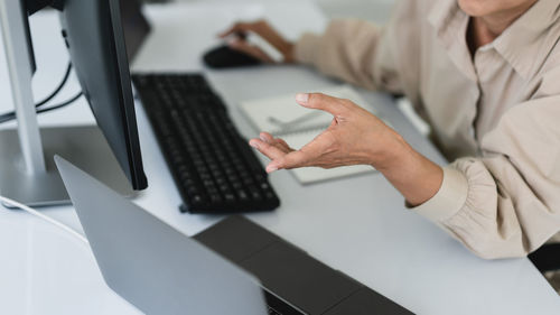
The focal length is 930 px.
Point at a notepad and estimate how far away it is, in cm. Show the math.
Position in the image: (301, 128)
Opposite edges: (245, 101), (373, 170)
Size in the image = sqrt((373 - 245)**2 + (170 - 101)**2) = 145 px
Physical size ~ 24.4 cm
Distance = focal length * physical size / size in the image = 930 * 24.4 / 145 = 156.5 cm
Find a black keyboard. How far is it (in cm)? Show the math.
Position in the image: (203, 146)
Opposite edges: (151, 74), (250, 211)
Size in the image = sqrt((250 - 151)**2 + (211 - 74)**2) = 169 px
Physical size ~ 25.9 cm
Distance = focal length * physical size / size in the image = 930 * 25.9 / 169 = 142.5 cm
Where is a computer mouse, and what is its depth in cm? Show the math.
Position in the image: (229, 58)
Opposite edges: (203, 56), (261, 62)
Size in the image = sqrt((261 - 203)**2 + (62 - 56)**2) = 58 px
Physical size ~ 11.1 cm
Distance = focal length * physical size / size in the image = 930 * 11.1 / 58 = 178.0 cm
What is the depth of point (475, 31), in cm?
152.4
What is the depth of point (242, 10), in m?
2.05
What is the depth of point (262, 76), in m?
1.75
